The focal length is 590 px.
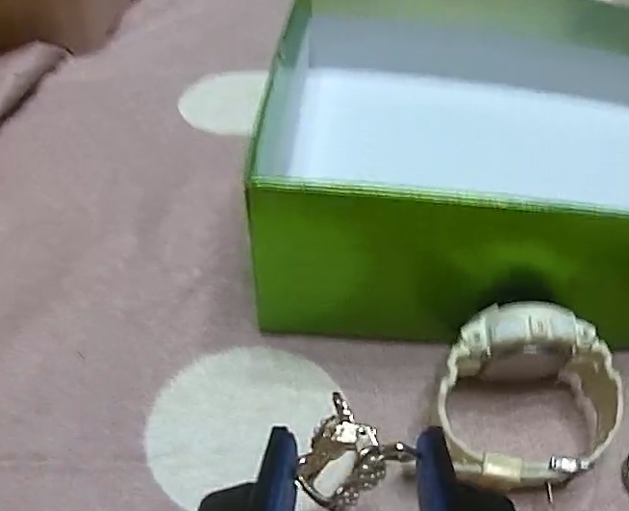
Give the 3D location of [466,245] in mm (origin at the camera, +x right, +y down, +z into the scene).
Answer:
(47, -3, 180)

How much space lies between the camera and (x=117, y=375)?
0.681 feet

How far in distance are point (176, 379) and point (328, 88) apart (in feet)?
0.671

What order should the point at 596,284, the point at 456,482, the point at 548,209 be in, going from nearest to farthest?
the point at 456,482, the point at 548,209, the point at 596,284

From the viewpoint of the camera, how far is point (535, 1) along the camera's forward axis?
30.8 centimetres

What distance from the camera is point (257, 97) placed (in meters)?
0.336

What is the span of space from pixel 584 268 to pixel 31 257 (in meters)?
0.228

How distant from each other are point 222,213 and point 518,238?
0.141m

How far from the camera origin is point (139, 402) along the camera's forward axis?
200 mm

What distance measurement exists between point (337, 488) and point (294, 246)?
3.31 inches

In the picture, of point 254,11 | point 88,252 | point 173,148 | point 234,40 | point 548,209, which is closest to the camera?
point 548,209

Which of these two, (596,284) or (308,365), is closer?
(596,284)

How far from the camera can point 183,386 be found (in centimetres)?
20.6

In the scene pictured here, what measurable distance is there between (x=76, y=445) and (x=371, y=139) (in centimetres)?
20.8

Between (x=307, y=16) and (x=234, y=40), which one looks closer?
(x=307, y=16)

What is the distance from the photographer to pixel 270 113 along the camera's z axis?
20.7 centimetres

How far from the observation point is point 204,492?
17.8cm

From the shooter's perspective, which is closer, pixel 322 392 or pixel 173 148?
pixel 322 392

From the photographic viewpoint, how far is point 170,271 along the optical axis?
0.799 feet

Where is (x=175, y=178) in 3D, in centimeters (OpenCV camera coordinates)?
(-6.9, -3.8, 28.6)

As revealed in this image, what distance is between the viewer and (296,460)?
11.2 cm

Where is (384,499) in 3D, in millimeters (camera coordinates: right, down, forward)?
(22, 78, 177)

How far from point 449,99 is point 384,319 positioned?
18.0 centimetres
